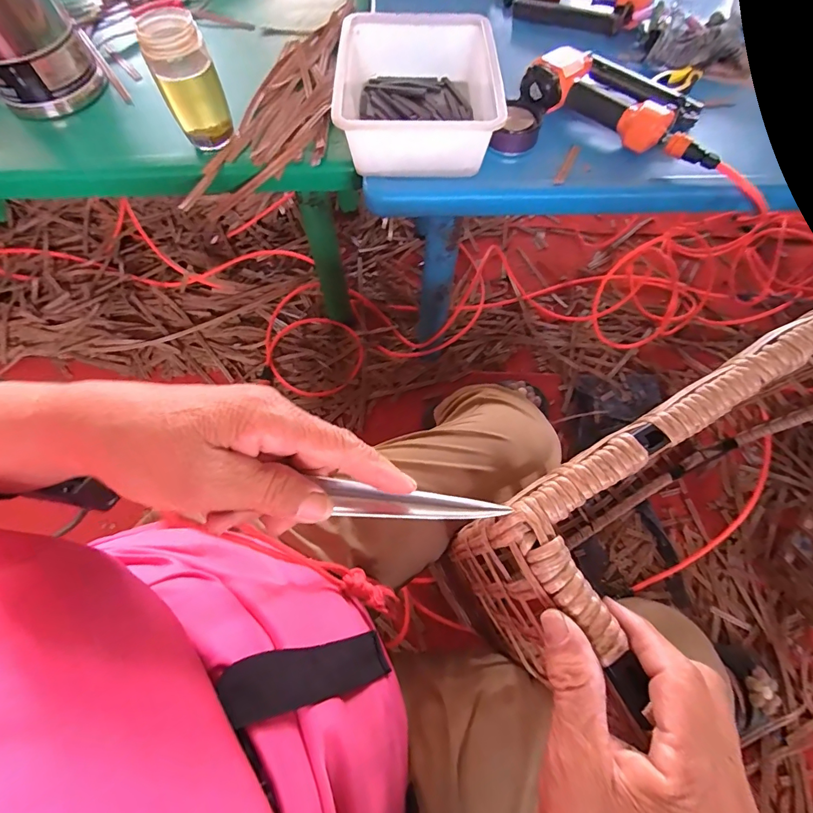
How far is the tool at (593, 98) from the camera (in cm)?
59.4
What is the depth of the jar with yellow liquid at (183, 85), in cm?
56.5
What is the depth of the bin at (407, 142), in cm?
59.2
